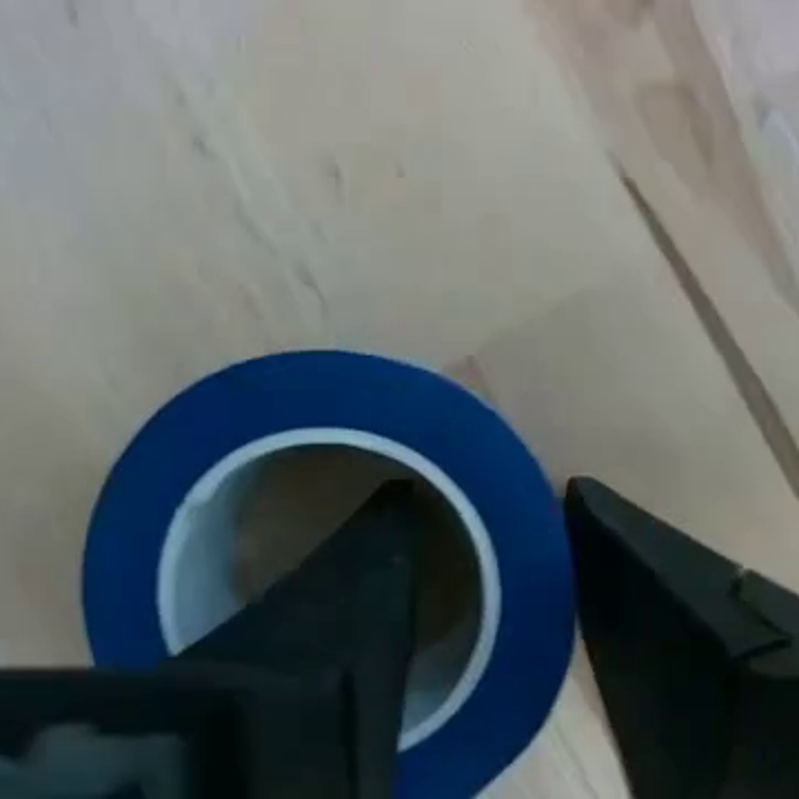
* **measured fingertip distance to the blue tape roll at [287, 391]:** 40 millimetres
